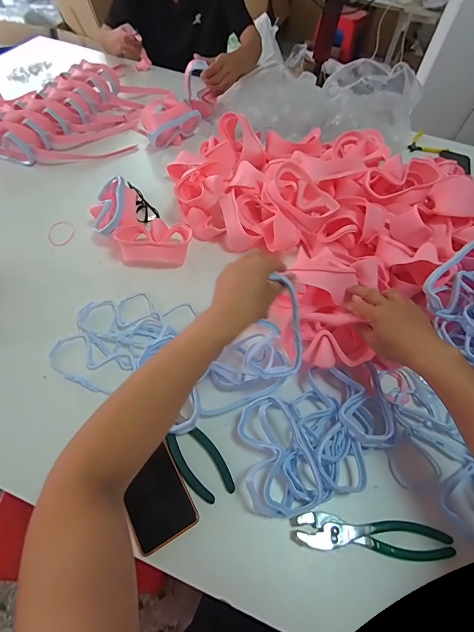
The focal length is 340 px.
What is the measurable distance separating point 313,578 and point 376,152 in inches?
29.40

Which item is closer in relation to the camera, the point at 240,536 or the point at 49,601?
the point at 49,601

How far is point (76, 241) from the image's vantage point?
2.283 feet

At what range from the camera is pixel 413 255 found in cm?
58.8

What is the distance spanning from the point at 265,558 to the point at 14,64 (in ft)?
5.10

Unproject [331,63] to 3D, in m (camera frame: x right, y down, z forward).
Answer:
(0.627, -1.668, 2.230)

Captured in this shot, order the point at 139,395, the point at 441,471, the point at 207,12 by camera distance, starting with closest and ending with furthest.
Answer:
1. the point at 139,395
2. the point at 441,471
3. the point at 207,12

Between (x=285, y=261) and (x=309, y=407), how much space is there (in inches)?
12.16

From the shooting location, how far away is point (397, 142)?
937mm

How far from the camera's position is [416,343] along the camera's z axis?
1.322 ft

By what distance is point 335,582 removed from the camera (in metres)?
0.41

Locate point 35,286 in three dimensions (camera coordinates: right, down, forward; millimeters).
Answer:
(-378, -56, 632)

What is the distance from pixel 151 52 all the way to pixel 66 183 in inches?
34.61

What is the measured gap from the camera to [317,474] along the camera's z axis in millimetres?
432

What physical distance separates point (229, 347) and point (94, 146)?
0.75 metres

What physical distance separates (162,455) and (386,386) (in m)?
0.37

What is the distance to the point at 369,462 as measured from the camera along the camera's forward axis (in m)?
0.48

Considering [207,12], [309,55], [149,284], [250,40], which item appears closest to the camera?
[149,284]

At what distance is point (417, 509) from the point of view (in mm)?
449

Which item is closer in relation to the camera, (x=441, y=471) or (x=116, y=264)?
(x=441, y=471)

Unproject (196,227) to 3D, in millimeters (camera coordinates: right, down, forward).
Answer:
(-85, -184, 699)

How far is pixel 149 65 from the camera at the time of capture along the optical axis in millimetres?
1151

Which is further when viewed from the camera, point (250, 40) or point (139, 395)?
point (250, 40)
